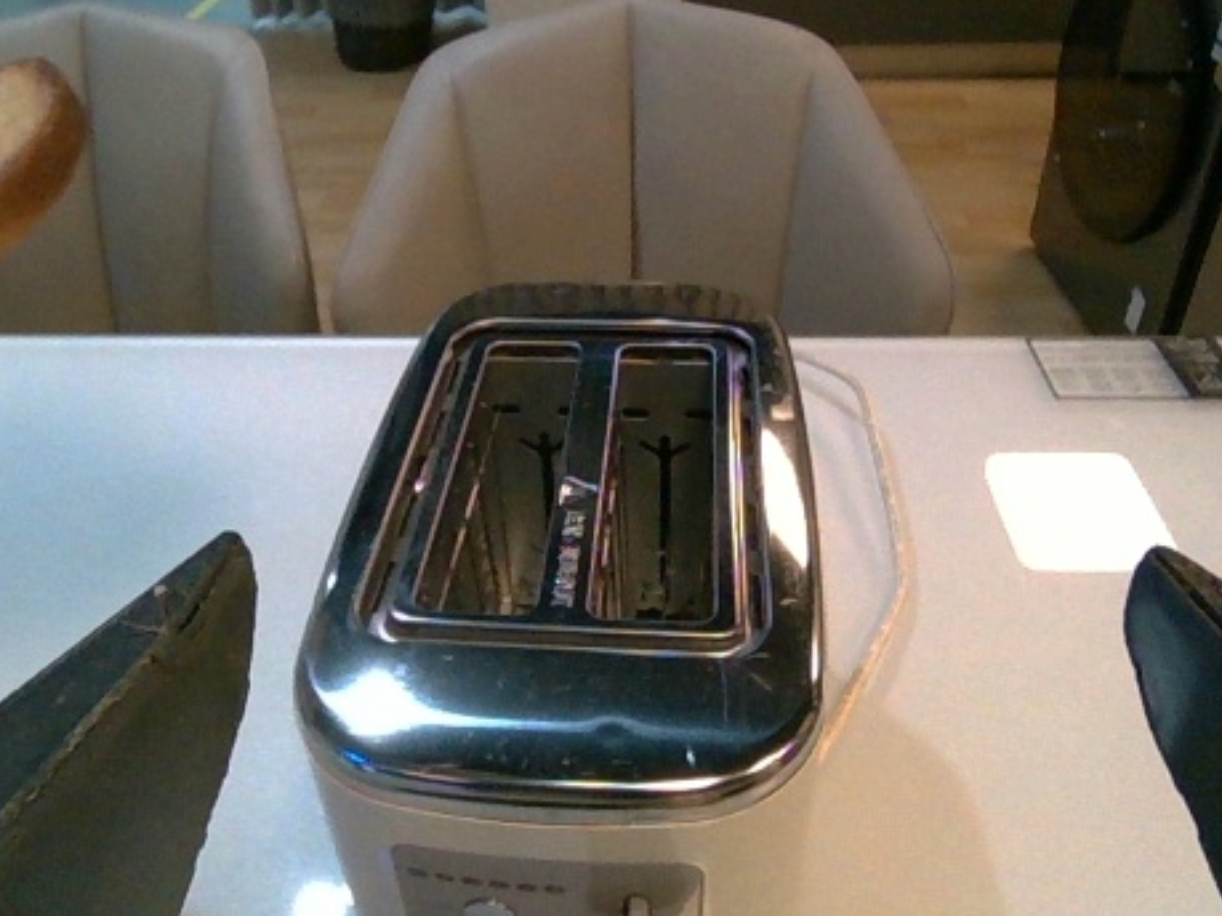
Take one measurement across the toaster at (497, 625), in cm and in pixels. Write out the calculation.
Real span ≈ 14.7 cm
Endpoints: (307, 625), (821, 625)
Span in pixels = 821 − 307 = 514 px
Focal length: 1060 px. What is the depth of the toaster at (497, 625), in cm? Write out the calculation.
Distance = focal length × real span / span in pixels = 1060 × 14.7 / 514 = 30.3 cm
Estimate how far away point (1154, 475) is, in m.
0.643
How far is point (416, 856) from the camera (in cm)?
27.6
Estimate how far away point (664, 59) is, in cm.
91.0
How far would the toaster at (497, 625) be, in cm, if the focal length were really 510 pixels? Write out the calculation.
Distance = focal length × real span / span in pixels = 510 × 14.7 / 514 = 14.6 cm
